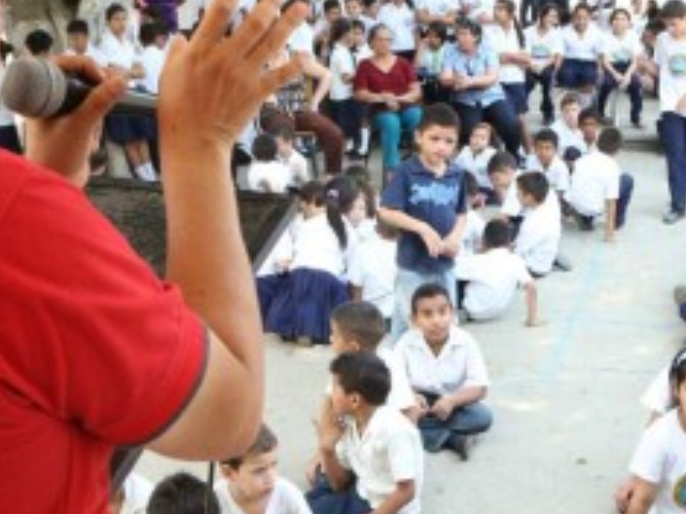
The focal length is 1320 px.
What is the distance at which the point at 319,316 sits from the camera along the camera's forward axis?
257 inches

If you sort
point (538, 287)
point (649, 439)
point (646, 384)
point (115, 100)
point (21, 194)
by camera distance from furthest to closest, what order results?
point (538, 287) → point (646, 384) → point (649, 439) → point (115, 100) → point (21, 194)

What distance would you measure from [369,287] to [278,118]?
1902mm

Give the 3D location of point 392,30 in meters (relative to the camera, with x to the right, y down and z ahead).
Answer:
(0.43, -1.94, 11.27)

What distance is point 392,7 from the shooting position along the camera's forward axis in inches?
456

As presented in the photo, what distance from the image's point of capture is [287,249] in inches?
259

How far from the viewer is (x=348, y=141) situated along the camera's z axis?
33.6 feet

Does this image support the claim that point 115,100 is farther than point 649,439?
No

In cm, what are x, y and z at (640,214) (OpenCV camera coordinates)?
(206, -29, 899)

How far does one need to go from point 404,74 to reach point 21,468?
912 centimetres

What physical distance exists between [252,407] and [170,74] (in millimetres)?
286

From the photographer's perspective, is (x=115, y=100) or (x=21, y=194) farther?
(x=115, y=100)

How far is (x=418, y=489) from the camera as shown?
465cm

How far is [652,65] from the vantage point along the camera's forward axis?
11309mm

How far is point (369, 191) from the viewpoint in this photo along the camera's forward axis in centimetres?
738

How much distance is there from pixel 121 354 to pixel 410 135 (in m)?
9.34

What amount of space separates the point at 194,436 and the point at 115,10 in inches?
322

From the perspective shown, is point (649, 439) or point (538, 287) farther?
point (538, 287)

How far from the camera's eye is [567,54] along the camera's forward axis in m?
11.6

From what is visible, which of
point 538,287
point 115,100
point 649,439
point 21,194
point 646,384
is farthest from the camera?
point 538,287

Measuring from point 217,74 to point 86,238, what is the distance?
23 cm

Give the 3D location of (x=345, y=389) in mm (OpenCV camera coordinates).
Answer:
(13, 452, 4535)

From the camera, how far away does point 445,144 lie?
677 cm
